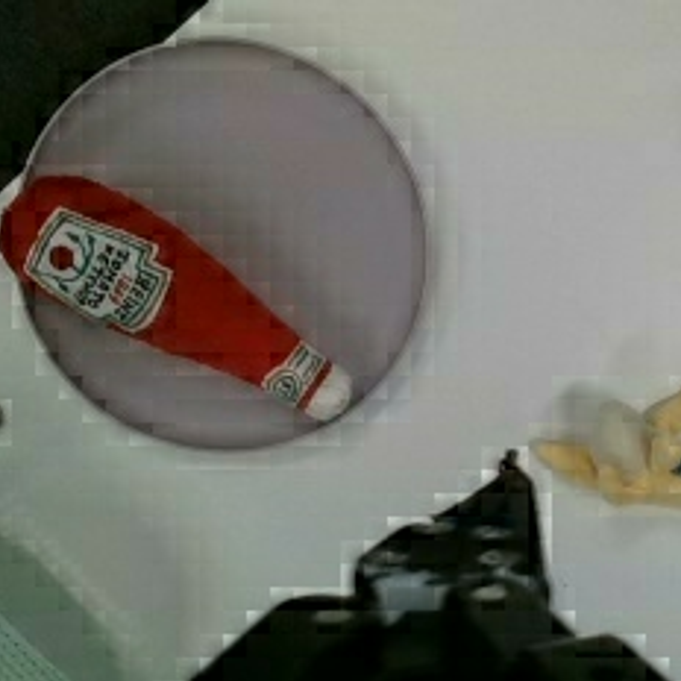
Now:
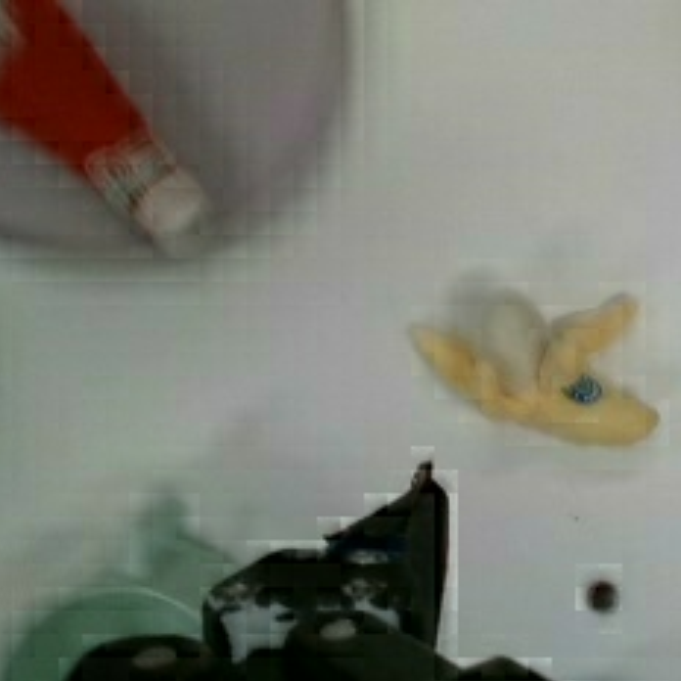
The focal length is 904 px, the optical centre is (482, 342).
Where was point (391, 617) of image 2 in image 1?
on the gripper
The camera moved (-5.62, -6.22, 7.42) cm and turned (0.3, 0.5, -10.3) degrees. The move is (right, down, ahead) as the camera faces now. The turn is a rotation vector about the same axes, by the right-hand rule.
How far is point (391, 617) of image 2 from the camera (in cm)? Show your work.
In image 1: it moves with the camera, so can't triangulate
Depth ~ 10.7 cm
